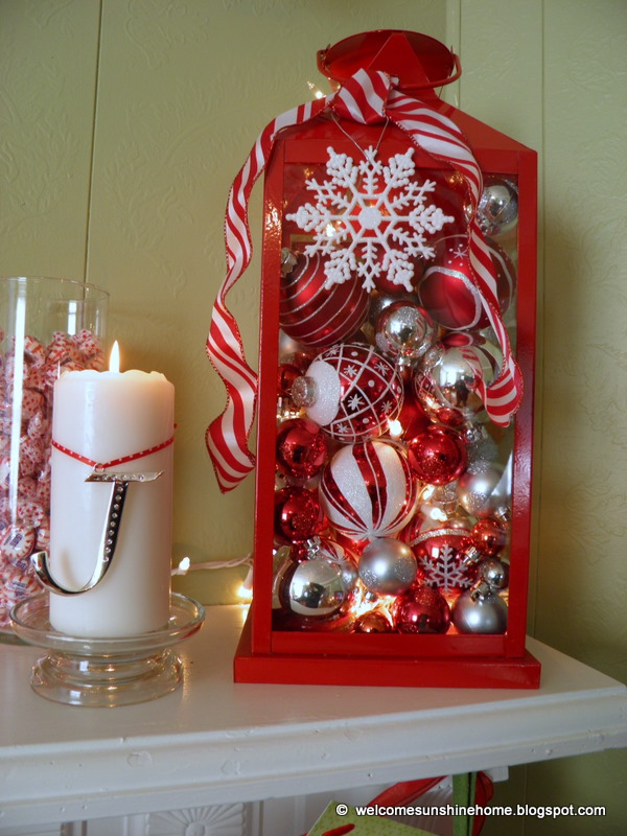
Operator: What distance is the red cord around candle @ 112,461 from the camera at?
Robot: 53.4 centimeters
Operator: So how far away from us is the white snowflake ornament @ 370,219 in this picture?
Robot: 58.3 centimeters
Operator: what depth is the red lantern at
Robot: 59.1 centimeters
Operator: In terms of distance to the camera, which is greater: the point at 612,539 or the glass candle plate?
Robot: the point at 612,539
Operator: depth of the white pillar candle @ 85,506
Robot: 53.6 centimeters
